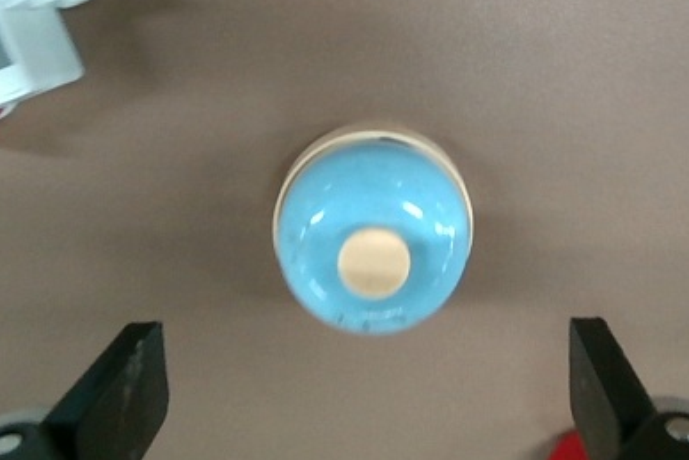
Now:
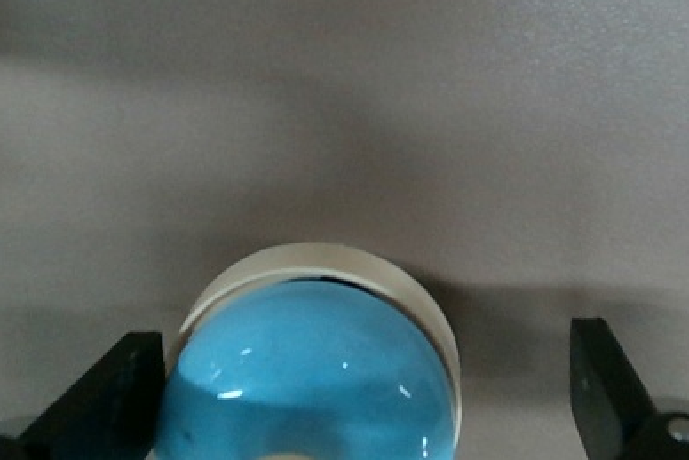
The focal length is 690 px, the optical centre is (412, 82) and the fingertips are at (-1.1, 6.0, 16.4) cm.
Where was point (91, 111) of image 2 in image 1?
[228, 44]
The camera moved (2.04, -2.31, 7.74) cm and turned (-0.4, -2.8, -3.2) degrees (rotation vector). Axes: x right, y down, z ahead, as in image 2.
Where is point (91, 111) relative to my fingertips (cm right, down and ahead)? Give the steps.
Same point in image 1: (228, 44)
Lens distortion: small
Corrected for the turn = (228, 44) rotated by (0.4, 2.8, 3.2) degrees = (266, 30)
Disparity in x = 266 − 91 = 175 px
Pixels from centre = 266 − 412 = -146 px
Depth = (focal length × move right − pixels from centre × move ahead) / disparity = (690 × 2.04 − (-146) × 7.74) / 175 = (1407.6 − (-1130.04)) / 175 = 2537.64 / 175 = 14.5 cm
Right of the camera = (x − centre x) × depth / focal length = (91 − 412) × 14.5 / 690 = -6.7 cm
Down from the camera = (y − centre y) × depth / focal length = (111 − 82) × 14.5 / 690 = 0.6 cm
Offset = (right, down, depth) − fingertips = (-6.7, 0.6, 14.5) − (-1.1, 6.0, 16.4) = (-5.6, -5.4, -1.9) cm
Is that point where the fingertips would close? no
